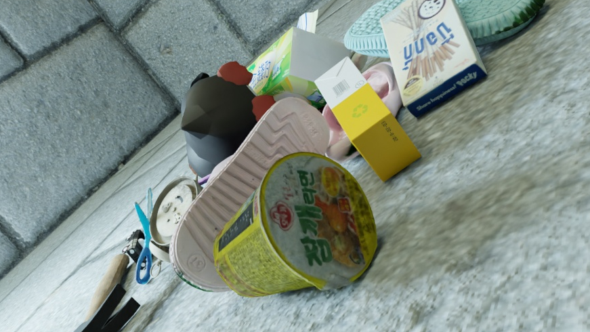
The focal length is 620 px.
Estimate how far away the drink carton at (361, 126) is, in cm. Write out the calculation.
Edges: (328, 70), (404, 168)
Actual size across the view: about 11.5 cm
Size in the image = sqrt((404 - 328)^2 + (168 - 70)^2) = 124 px
Distance = focal length * actual size / size in the image = 620 * 11.5 / 124 = 57.5 cm
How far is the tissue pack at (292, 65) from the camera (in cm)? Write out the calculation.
Edges: (248, 86), (316, 23)
Actual size across the view: about 14.3 cm
Size in the image = sqrt((316 - 248)^2 + (86 - 23)^2) = 93 px
Distance = focal length * actual size / size in the image = 620 * 14.3 / 93 = 95.3 cm
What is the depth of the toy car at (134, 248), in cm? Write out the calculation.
Edges: (141, 229), (129, 257)
Actual size across the view: about 4.7 cm
Size in the image = sqrt((141 - 129)^2 + (257 - 229)^2) = 30 px
Distance = focal length * actual size / size in the image = 620 * 4.7 / 30 = 97.1 cm
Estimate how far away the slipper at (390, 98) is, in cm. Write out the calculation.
Edges: (327, 154), (398, 90)
Actual size across the view: about 11.0 cm
Size in the image = sqrt((398 - 327)^2 + (154 - 90)^2) = 96 px
Distance = focal length * actual size / size in the image = 620 * 11.0 / 96 = 71.0 cm
